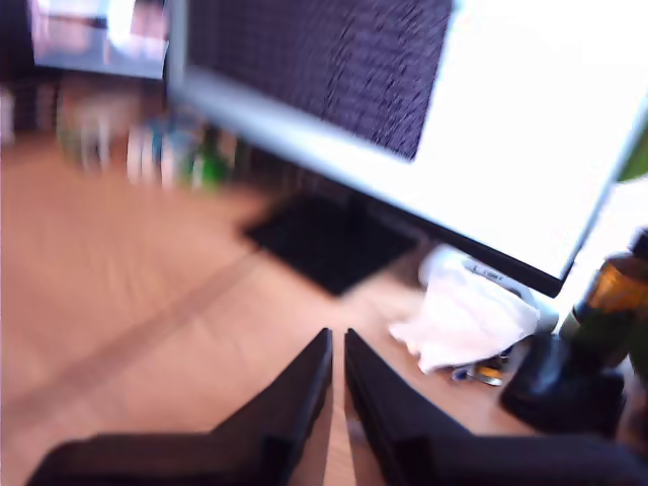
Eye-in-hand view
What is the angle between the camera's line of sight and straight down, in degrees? 57 degrees
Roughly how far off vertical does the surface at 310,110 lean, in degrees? 3 degrees
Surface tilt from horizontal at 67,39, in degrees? 88 degrees
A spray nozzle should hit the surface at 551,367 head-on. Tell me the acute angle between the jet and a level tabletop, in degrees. 89 degrees
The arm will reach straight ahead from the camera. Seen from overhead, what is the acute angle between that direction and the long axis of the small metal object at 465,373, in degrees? 73 degrees
